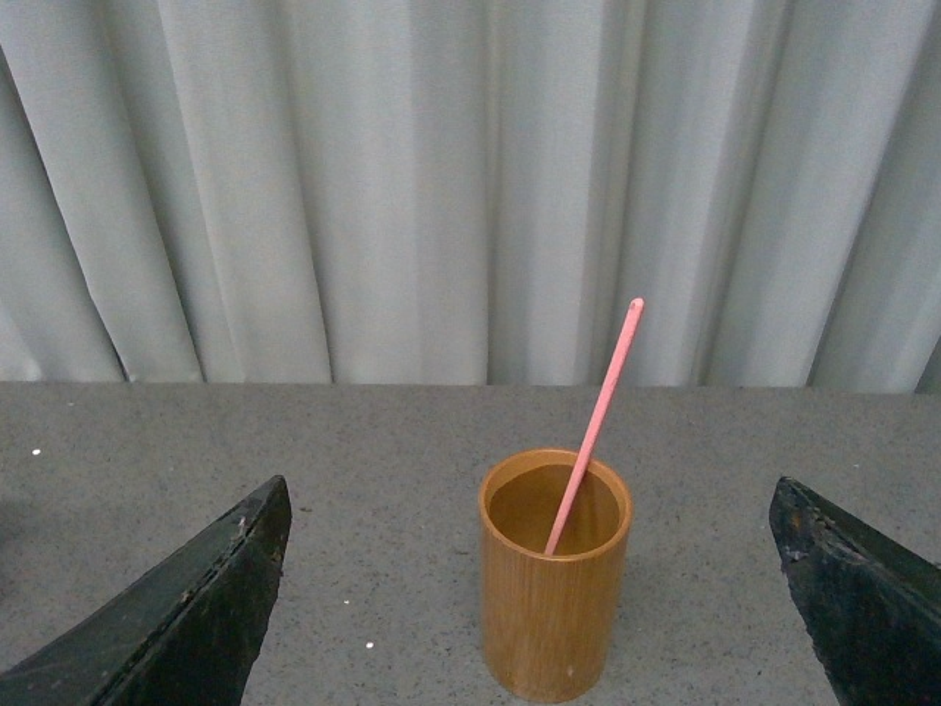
Operator: Is the cup at (550, 606) inside 20 inches of the manipulator's finger tips?
Robot: yes
